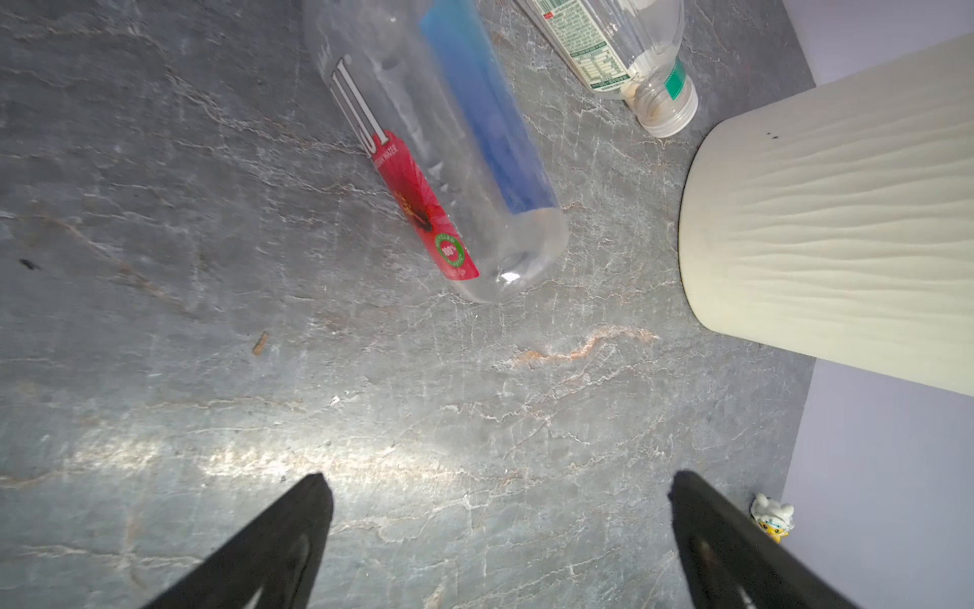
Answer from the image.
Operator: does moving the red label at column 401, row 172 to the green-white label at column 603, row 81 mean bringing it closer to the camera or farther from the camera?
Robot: farther
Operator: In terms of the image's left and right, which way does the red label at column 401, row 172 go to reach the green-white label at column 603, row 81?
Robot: right
